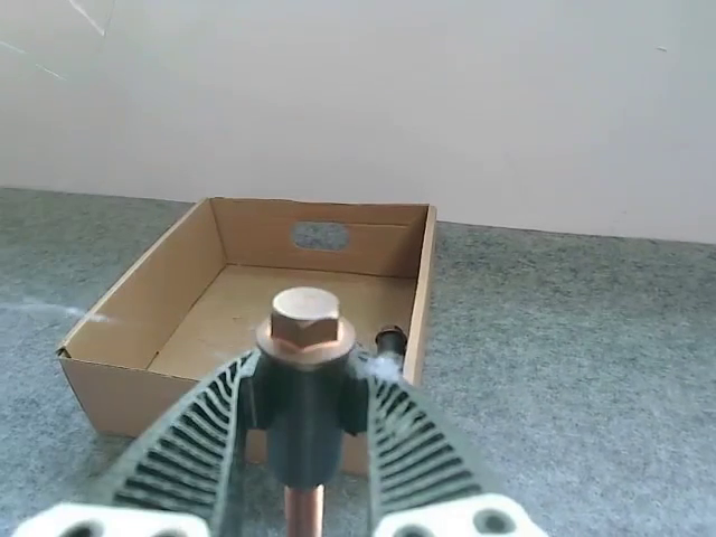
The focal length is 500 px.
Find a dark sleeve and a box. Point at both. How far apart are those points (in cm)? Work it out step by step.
Dark sleeve: at (305, 415), depth ≈ 10.9 cm
Box: at (144, 301), depth ≈ 31.6 cm
Gap in the image plane ≈ 12.6 cm
Depth gap = 31.6 - 10.9 = 20.7 cm
Straight-line distance = √(gap in the image plane² + depth gap²) = √(12.6² + 20.7²) = 24.2 cm
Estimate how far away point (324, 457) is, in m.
0.118
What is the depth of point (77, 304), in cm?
43.2
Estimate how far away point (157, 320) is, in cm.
33.1
